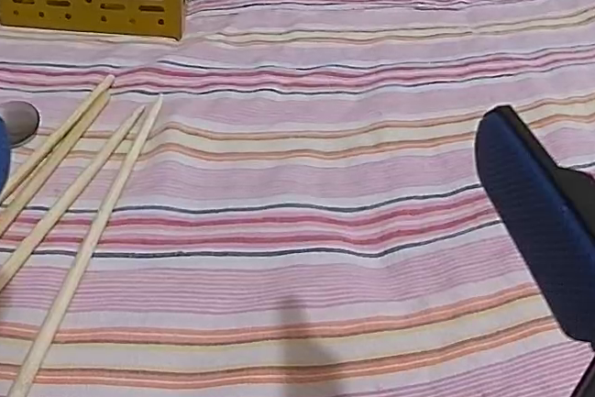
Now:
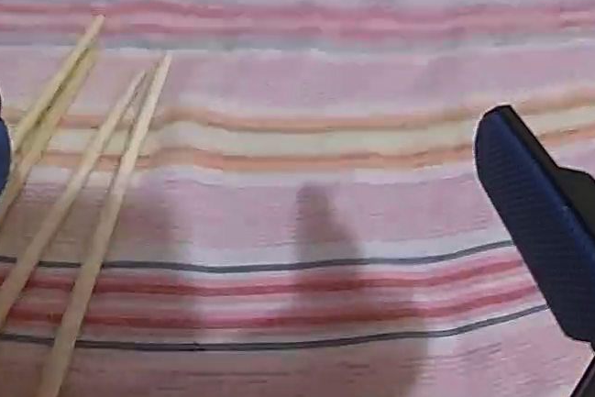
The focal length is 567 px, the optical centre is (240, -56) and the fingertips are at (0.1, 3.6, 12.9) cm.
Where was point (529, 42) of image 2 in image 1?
[439, 84]
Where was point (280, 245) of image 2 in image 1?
[245, 199]
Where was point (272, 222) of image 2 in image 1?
[240, 188]
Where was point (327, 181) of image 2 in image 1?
[280, 166]
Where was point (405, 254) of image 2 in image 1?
[335, 206]
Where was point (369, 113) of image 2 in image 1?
[311, 129]
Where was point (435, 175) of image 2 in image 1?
[358, 161]
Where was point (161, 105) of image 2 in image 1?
[156, 124]
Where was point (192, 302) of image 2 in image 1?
[180, 230]
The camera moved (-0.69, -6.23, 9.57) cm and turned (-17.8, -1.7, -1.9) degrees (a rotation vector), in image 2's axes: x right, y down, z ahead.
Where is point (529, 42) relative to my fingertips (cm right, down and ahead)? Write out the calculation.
In image 1: (439, 84)
Lens distortion: noticeable, but triangulation still works here
Corrected for the turn = (439, 84) rotated by (17.8, 1.7, 1.9) degrees = (450, -88)
Parallax in y = -88 - 42 = -130 px
Pixels from centre = -88 - (-56) = -32 px
Depth = (focal length × move down - pixels from centre × move ahead) / parallax = (567 × (-6.23) - (-32) × 9.57) / (-130) = (-3532.41 - (-306.24)) / (-130) = -3226.17 / (-130) = 24.8 cm
Right of the camera ≈ 14.1 cm
Down from the camera ≈ 4.8 cm
From the fingertips = (right, down, depth) - fingertips = (14.1, 4.8, 24.8) - (0.1, 3.6, 12.9) = (14.0, 1.2, 11.9) cm
Between the fingers? no
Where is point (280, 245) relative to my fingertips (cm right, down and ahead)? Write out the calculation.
In image 1: (245, 199)
Lens distortion: noticeable, but triangulation still works here
Corrected for the turn = (245, 199) rotated by (17.8, 1.7, 1.9) degrees = (256, 8)
Parallax in y = 8 - 245 = -237 px
Pixels from centre = 8 - (-56) = 64 px
Depth = (focal length × move down - pixels from centre × move ahead) / parallax = (567 × (-6.23) - 64 × 9.57) / (-237) = (-3532.41 - 612.48) / (-237) = -4144.89 / (-237) = 17.5 cm
Right of the camera ≈ 1.4 cm
Down from the camera ≈ 10.3 cm
From the fingertips = (right, down, depth) - fingertips = (1.4, 10.3, 17.5) - (0.1, 3.6, 12.9) = (1.3, 6.7, 4.6) cm
Between the fingers? no
